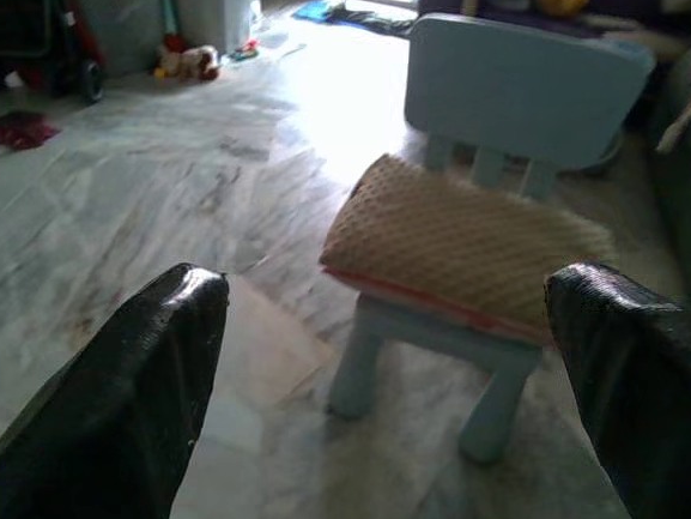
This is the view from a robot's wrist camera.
(1) Distance of the point at [247, 506] relative to the point at [139, 320]?
(a) 3350 millimeters
(b) 6557 millimeters
(c) 1712 millimeters
(d) 875 millimeters
Solution: (d)
(2) Is the separation between the point at [174, 454] and the camera under 190 millimeters?
(a) No
(b) Yes
Solution: (b)
(3) I'd like the distance from the camera to the point at [622, 440].
(a) 42 millimeters
(b) 23 millimeters
(c) 77 millimeters
Solution: (c)
(4) Which is farther out, the point at [247, 506] or the point at [139, 320]?
(a) the point at [139, 320]
(b) the point at [247, 506]
Solution: (b)
(5) For the log: distance between the point at [368, 323] and the point at [223, 181]?
(a) 872 millimeters
(b) 1245 millimeters
Solution: (a)
(6) Less than 500 millimeters from the camera: is that where the point at [368, 323] is?
(a) Yes
(b) No
Solution: (b)
